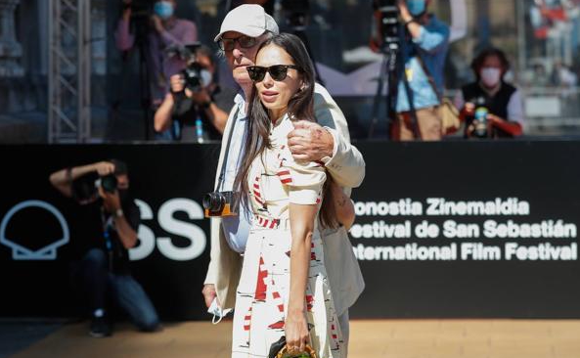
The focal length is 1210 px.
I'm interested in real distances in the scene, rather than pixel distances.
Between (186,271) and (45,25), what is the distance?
13.4 ft

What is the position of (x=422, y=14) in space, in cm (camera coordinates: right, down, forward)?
(118, -147, 1082)

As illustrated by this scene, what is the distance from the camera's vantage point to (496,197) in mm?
8230

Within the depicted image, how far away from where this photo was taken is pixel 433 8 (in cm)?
1197

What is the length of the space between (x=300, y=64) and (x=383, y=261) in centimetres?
419

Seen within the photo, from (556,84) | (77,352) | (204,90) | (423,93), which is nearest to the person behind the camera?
(77,352)

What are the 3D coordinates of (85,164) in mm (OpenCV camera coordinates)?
(-1409, -98, 8356)

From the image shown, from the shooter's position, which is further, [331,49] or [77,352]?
[331,49]

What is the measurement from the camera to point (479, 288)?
8.24 m

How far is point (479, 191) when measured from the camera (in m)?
8.24

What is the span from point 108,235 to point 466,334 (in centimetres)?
250

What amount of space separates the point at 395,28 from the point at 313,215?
6.54 meters

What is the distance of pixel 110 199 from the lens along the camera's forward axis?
27.2 feet

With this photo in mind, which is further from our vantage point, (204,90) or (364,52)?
(364,52)

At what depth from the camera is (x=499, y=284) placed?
8.23 meters

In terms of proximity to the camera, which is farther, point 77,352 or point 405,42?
point 405,42

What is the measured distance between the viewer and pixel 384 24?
1044cm

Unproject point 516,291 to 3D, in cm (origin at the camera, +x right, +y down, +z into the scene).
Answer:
(154, 76, 821)

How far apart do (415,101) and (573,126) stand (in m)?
4.16

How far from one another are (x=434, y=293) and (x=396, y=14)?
3060mm

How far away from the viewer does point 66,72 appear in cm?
1111

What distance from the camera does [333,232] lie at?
14.9 ft

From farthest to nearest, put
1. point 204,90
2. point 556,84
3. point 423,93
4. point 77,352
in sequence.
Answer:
point 556,84
point 423,93
point 204,90
point 77,352
